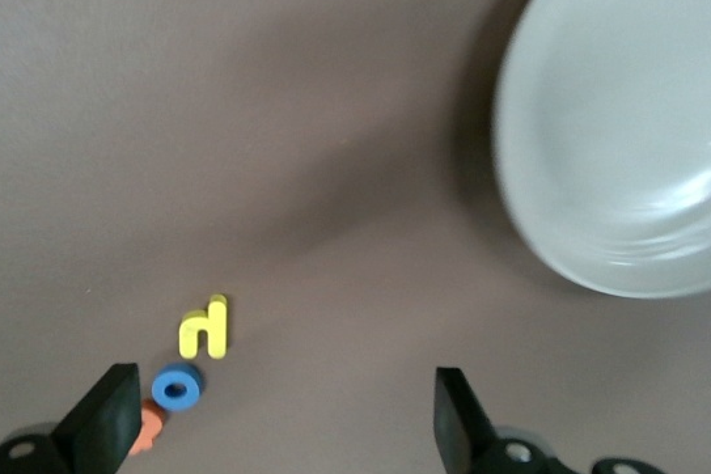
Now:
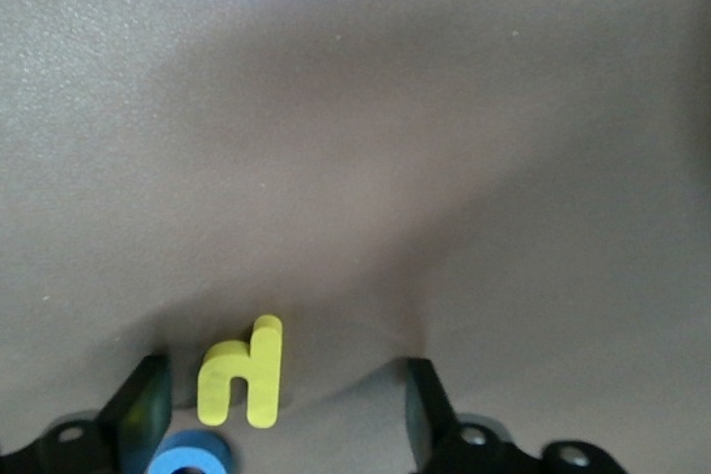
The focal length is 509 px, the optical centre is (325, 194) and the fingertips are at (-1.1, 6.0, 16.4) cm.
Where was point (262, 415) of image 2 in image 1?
[217, 351]
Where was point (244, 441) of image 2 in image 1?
[207, 367]
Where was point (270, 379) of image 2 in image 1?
[220, 331]
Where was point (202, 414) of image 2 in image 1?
[182, 351]
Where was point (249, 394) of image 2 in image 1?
[209, 340]
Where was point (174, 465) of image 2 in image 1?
[166, 382]
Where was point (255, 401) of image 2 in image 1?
[213, 343]
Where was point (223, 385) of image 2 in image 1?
[193, 335]
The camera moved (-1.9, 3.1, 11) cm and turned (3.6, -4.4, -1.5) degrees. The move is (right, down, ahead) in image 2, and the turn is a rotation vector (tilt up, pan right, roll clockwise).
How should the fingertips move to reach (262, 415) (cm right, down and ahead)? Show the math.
In image 1: (217, 351)
Lens distortion: small
Corrected for the turn = (217, 351) rotated by (-3.6, 4.4, 1.5) degrees = (251, 382)
Disparity in y = 382 - 415 = -33 px
Pixels from centre = 382 - 194 = 188 px
Depth = (focal length × move down - pixels from centre × move ahead) / disparity = (509 × 3.1 - 188 × 11) / (-33) = (1577.9 - 2068) / (-33) = -490.1 / (-33) = 14.9 cm
Right of the camera = (x - centre x) × depth / focal length = (262 - 325) × 14.9 / 509 = -1.8 cm
Down from the camera = (y - centre y) × depth / focal length = (415 - 194) × 14.9 / 509 = 6.5 cm
Offset = (right, down, depth) - fingertips = (-1.8, 6.5, 14.9) - (-1.1, 6.0, 16.4) = (-0.7, 0.5, -1.5) cm
Between the fingers? yes
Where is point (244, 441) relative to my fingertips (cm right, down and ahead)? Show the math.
In image 1: (207, 367)
Lens distortion: small
Corrected for the turn = (207, 367) rotated by (-3.6, 4.4, 1.5) degrees = (240, 398)
Disparity in y = 398 - 441 = -43 px
Pixels from centre = 398 - 194 = 204 px
Depth = (focal length × move down - pixels from centre × move ahead) / disparity = (509 × 3.1 - 204 × 11) / (-43) = (1577.9 - 2244) / (-43) = -666.1 / (-43) = 15.5 cm
Right of the camera = (x - centre x) × depth / focal length = (244 - 325) × 15.5 / 509 = -2.5 cm
Down from the camera = (y - centre y) × depth / focal length = (441 - 194) × 15.5 / 509 = 7.5 cm
Offset = (right, down, depth) - fingertips = (-2.5, 7.5, 15.5) - (-1.1, 6.0, 16.4) = (-1.4, 1.5, -0.9) cm
Between the fingers? maybe
